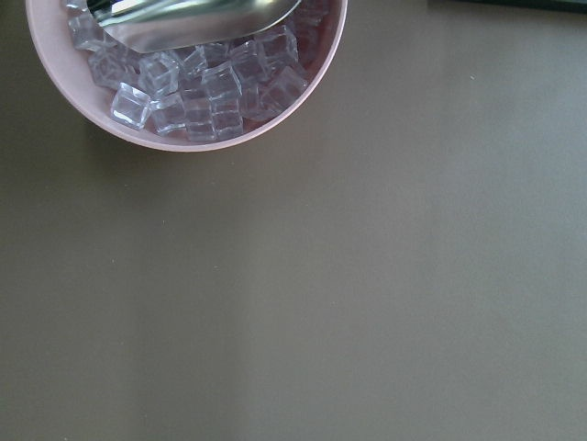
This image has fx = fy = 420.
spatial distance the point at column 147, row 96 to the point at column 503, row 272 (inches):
12
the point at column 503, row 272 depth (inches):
14
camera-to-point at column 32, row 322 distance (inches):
14
